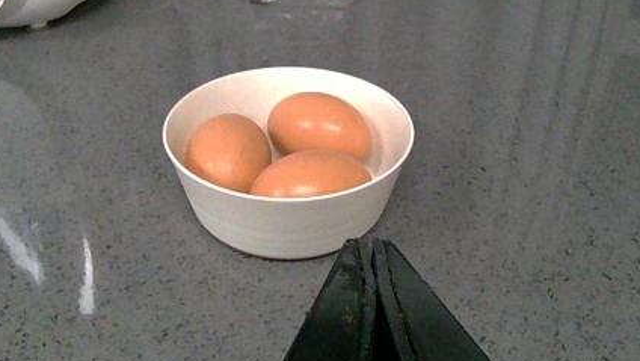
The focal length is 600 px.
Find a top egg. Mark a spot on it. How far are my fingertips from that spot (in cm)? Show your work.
Where the fingertips would meet: pixel (353, 257), depth ≈ 10.0 cm
Top egg: pixel (310, 121), depth ≈ 30.5 cm
Ahead = object depth − fingertip depth = 30.5 − 10.0 = 20.5 cm
Right of the fingertips ≈ -0.6 cm
Down from the fingertips ≈ -2.3 cm
Straight-line distance = √(ahead² + right² + down²) = √(20.5² + (-0.6)² + (-2.3)²) = 20.6 cm
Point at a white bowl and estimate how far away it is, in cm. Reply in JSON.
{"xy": [260, 227], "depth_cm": 25.2}
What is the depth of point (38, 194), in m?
0.315
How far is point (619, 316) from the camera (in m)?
0.248
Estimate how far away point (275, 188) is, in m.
0.256
